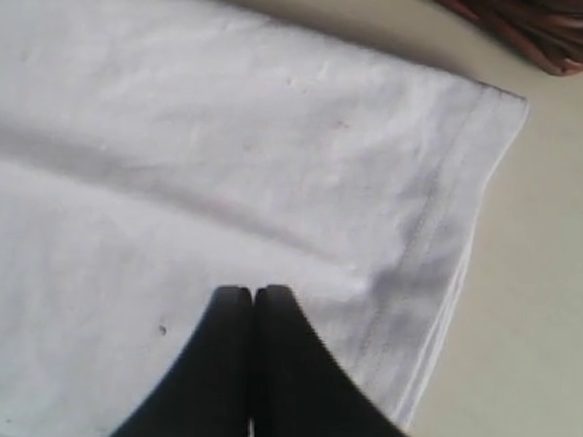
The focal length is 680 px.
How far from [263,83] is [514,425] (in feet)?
0.533

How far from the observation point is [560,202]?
280 millimetres

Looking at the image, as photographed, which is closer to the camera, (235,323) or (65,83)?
(235,323)

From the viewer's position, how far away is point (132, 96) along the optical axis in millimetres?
250

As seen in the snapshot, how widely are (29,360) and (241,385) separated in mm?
182

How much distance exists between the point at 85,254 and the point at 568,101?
0.658 feet

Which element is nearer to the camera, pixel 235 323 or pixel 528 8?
pixel 235 323

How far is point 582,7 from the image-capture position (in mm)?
233

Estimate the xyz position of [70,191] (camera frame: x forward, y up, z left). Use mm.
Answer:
(247, 10, 82)

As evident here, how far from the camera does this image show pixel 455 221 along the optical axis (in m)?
0.273

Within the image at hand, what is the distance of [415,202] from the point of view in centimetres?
27.1

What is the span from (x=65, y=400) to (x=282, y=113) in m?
0.132

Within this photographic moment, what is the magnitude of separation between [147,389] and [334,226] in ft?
0.301

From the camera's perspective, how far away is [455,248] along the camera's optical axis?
0.896 feet

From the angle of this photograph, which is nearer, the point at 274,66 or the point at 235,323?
the point at 235,323

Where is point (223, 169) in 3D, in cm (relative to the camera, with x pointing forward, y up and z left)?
(25.6, 1.8, 2.6)

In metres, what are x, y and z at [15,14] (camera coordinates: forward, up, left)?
(0.243, 0.076, 0.103)

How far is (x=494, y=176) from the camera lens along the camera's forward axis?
0.276m

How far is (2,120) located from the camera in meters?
0.242

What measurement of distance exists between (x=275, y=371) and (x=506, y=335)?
0.206 metres

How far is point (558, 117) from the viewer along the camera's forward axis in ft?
0.922
